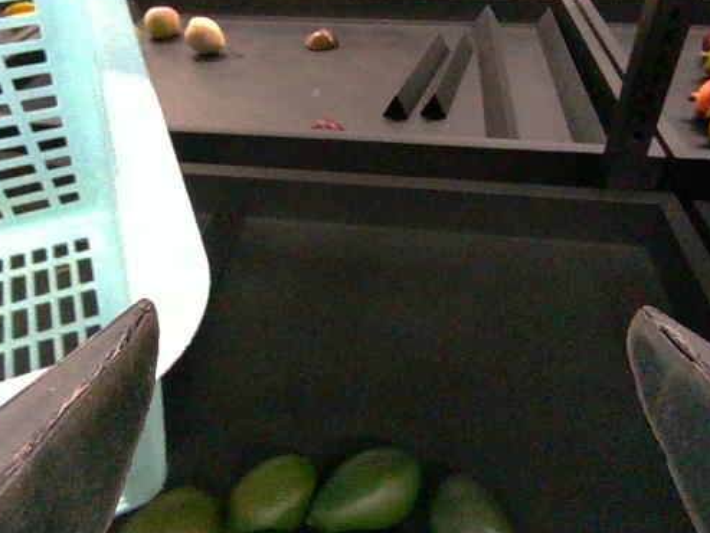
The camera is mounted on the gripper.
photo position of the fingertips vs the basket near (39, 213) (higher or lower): lower
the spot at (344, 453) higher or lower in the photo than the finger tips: lower
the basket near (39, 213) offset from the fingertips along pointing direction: 25.2 cm
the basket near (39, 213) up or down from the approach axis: down
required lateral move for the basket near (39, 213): left
